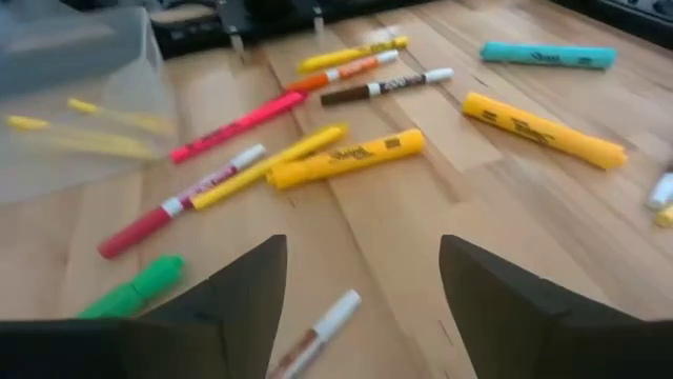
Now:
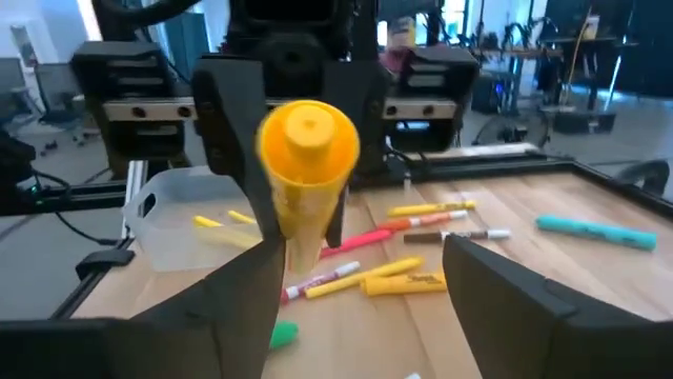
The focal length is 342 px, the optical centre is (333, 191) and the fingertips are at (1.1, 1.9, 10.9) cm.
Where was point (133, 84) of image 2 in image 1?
out of view
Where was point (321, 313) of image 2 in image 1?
[216, 226]
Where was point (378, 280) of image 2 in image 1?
[289, 167]
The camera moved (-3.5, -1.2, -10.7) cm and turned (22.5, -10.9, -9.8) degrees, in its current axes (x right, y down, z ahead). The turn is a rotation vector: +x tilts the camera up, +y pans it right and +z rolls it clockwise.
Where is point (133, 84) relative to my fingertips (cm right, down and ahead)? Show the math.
In image 1: out of view, so can't triangulate
Depth by eye ≈ 15.9 cm
Right of the camera = (x − centre x) × depth / focal length = (133 − 333) × 15.9 / 342 = -9.3 cm
Down from the camera = (y − centre y) × depth / focal length = (84 − 191) × 15.9 / 342 = -5.0 cm
From the fingertips = (right, down, depth) − fingertips = (-9.3, -5.0, 15.9) − (1.1, 1.9, 10.9) = (-10.4, -6.9, 5.0) cm
Between the fingers? no
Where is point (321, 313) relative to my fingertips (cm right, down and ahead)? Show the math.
In image 1: (216, 226)
Lens distortion: small
Corrected for the turn = (216, 226) rotated by (-22.5, 10.9, 9.8) degrees = (260, 352)
Parallax in x = 260 − 321 = -61 px
Pixels from centre = 260 − 333 = -73 px
Depth = (focal length × move right − pixels from centre × move ahead) / parallax = (342 × (-3.5) − (-73) × (-10.7)) / (-61) = (-1197 − 781.1) / (-61) = -1978.1 / (-61) = 32.4 cm
Right of the camera = (x − centre x) × depth / focal length = (321 − 333) × 32.4 / 342 = -1.1 cm
Down from the camera = (y − centre y) × depth / focal length = (313 − 191) × 32.4 / 342 = 11.6 cm
From the fingertips = (right, down, depth) − fingertips = (-1.1, 11.6, 32.4) − (1.1, 1.9, 10.9) = (-2.2, 9.7, 21.5) cm
Between the fingers? no
